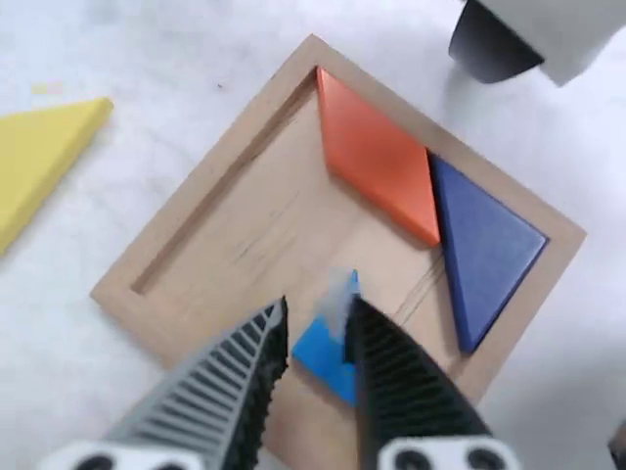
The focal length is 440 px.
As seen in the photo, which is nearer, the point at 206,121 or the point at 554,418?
the point at 554,418

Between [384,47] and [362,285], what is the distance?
94 millimetres

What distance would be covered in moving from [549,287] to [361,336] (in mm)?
76

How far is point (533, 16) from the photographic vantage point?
98mm

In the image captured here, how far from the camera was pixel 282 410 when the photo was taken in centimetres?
14.6

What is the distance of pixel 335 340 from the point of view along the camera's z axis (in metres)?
0.15

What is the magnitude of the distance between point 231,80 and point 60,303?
10.3 cm

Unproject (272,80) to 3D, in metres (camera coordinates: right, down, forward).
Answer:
(-0.015, -0.058, 0.166)

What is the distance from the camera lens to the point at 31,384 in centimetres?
15.0

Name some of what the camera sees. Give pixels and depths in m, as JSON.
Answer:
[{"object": "square wooden tray", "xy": [196, 191], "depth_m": 0.159}, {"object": "orange parallelogram", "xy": [377, 157], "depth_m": 0.156}, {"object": "dark blue triangle", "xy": [484, 245], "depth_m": 0.150}]

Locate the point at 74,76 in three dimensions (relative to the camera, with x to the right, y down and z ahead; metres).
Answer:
(-0.093, -0.062, 0.173)

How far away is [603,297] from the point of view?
0.15 m

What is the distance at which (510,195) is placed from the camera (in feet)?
0.51

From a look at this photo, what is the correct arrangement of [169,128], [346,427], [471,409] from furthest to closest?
[169,128], [346,427], [471,409]

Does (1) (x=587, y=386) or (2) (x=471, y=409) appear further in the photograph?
(1) (x=587, y=386)

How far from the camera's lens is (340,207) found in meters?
0.16

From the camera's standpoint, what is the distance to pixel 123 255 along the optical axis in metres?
0.15

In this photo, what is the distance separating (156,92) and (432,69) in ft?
0.35
